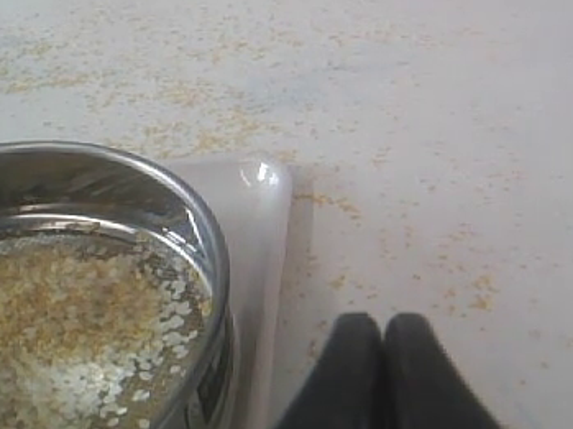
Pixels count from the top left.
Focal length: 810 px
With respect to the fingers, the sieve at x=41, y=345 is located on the left.
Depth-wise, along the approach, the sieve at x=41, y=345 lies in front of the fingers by 7.0 in.
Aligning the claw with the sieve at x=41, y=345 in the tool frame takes 5.0 in left and 4.2 in down.
